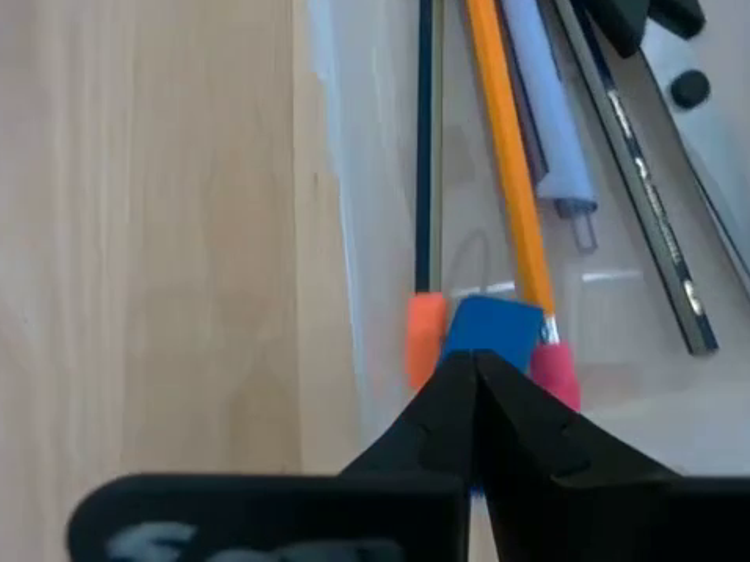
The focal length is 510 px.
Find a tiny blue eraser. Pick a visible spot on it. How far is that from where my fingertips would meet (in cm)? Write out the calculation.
Where the fingertips would meet: pixel (468, 369), depth: about 10.9 cm
Tiny blue eraser: pixel (496, 325), depth: about 11.7 cm
Forward = object depth - fingertip depth = 11.7 - 10.9 = 0.8 cm
Right of the fingertips: about 0.7 cm
Down from the fingertips: about -0.9 cm
Straight-line distance = sqrt(forward^2 + right^2 + down^2) = sqrt(0.8^2 + 0.7^2 + (-0.9)^2) = 1.4 cm
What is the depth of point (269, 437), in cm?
13.7
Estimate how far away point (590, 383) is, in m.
0.135
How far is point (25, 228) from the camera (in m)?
0.144
